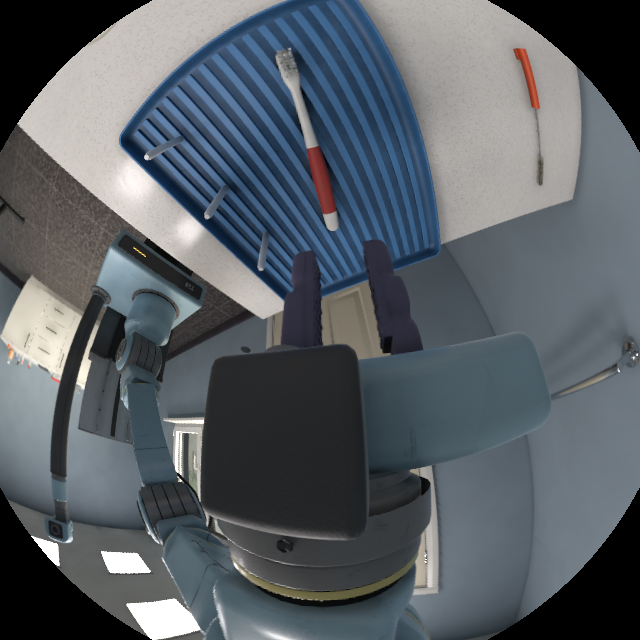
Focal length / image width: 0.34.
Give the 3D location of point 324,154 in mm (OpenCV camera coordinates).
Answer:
(4, -146, 154)

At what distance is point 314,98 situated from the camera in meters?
0.108

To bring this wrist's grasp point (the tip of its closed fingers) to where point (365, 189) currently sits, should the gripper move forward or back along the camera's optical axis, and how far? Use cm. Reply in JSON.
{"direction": "forward", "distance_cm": 7.6}

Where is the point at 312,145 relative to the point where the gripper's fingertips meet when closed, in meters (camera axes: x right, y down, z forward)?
(-0.005, -0.112, 0.025)

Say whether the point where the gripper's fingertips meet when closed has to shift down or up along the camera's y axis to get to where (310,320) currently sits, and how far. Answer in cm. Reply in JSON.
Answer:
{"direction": "down", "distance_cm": 3.3}

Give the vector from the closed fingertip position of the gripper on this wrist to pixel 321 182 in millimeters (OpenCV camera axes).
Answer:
(2, -91, 54)

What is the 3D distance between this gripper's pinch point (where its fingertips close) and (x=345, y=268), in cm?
17.2

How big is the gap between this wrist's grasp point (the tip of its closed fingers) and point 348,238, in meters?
0.148

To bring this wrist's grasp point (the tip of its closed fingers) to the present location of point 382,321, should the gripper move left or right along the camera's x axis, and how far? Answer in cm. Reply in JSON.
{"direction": "right", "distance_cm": 2.4}

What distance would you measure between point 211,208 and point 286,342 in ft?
0.435

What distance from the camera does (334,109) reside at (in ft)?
0.392

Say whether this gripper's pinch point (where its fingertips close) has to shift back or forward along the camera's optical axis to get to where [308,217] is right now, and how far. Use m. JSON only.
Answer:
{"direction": "forward", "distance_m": 0.101}

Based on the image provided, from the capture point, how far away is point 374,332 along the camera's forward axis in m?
1.144

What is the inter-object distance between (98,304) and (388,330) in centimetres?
76.7

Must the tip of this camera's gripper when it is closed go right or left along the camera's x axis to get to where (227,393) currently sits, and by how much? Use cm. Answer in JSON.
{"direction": "left", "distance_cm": 1.7}

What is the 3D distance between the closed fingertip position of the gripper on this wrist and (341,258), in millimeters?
158

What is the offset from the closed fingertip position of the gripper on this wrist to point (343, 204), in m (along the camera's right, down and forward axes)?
(0.025, -0.088, 0.090)

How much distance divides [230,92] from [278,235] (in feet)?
0.539

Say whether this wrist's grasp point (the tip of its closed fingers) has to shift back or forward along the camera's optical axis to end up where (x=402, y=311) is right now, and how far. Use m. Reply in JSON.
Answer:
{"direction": "back", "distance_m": 0.037}

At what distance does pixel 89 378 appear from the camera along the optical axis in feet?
1.208
